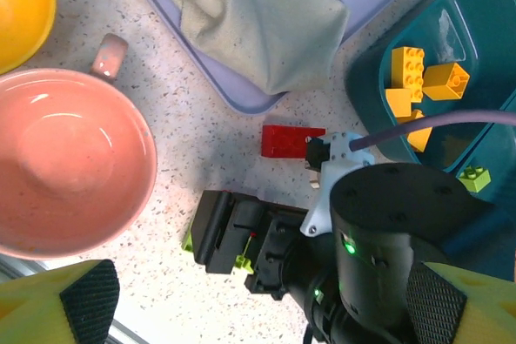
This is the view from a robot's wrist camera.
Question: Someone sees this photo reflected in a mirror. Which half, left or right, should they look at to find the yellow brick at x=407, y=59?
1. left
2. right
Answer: 1. left

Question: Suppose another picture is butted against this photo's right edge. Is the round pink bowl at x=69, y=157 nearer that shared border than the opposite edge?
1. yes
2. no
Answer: 2. no

